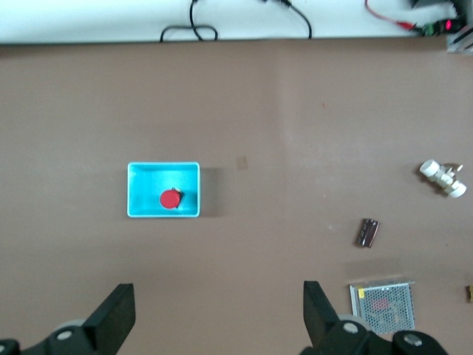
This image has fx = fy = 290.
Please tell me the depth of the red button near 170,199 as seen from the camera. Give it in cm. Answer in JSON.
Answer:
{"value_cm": 55.7}
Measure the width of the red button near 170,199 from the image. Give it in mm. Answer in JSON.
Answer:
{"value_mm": 40}
